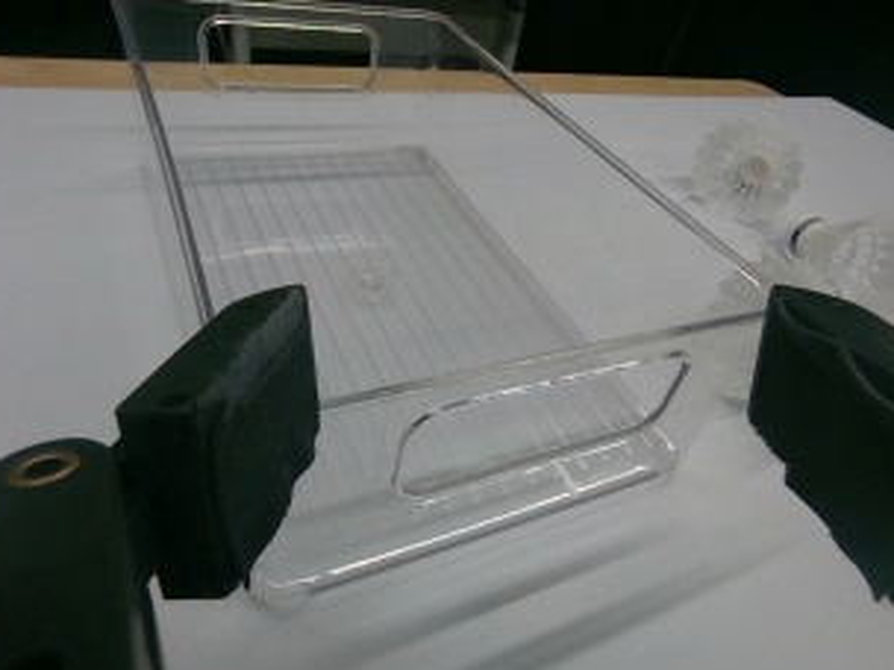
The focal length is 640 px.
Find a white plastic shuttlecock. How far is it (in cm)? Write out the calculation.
Position in the image: (748, 157)
Endpoints: (701, 146), (793, 192)
Size in the image = sqrt((793 - 701)^2 + (192 - 146)^2) = 103 px
Real size ≈ 6.3 cm
Depth = focal length * real size / size in the image = 640 * 6.3 / 103 = 39.1 cm
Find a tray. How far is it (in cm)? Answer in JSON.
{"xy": [383, 180], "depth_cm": 35.3}
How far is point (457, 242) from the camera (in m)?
0.321
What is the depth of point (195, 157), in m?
0.332
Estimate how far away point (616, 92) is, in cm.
65.0
